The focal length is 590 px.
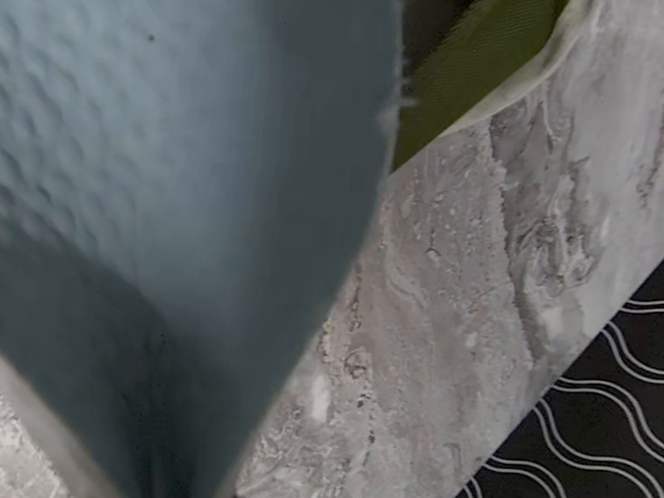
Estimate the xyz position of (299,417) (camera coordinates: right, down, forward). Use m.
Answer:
(-0.020, 0.083, 0.328)

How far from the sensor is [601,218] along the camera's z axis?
1.556 ft

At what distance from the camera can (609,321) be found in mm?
554

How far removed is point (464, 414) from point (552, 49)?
0.956 feet

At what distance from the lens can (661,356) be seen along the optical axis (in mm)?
524

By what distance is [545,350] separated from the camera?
52.1cm

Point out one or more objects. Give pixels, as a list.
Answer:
- light blue insole [148, 50]

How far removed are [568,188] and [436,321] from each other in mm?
120

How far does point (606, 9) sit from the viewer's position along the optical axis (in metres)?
0.350

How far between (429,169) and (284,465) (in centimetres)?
16.6

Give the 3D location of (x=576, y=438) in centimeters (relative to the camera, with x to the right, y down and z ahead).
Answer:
(17.2, 13.0, 51.9)

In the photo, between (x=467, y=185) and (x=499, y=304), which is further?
(x=499, y=304)

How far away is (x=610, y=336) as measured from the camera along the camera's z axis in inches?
21.31

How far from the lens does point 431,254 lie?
13.54 inches

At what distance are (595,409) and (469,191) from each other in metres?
0.256

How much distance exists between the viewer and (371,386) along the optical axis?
1.191 ft
